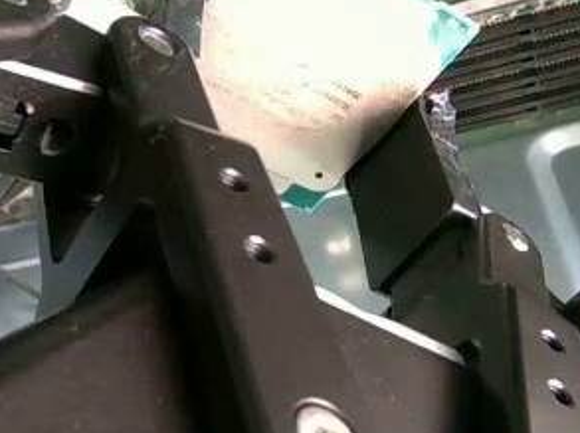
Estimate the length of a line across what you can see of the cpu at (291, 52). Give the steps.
Real span: about 4.2 cm
Opposite edges: (208, 0), (394, 118)
Span in the image = sqrt((394 - 208)^2 + (118 - 0)^2) = 220 px
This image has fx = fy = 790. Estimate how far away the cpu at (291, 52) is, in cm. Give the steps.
Depth = focal length * real span / span in the image = 790 * 4.2 / 220 = 15.1 cm
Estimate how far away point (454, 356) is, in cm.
9.9
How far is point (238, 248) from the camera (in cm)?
8.3
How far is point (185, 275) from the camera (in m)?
0.082
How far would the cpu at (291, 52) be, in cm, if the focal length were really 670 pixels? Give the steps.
Depth = focal length * real span / span in the image = 670 * 4.2 / 220 = 12.8 cm
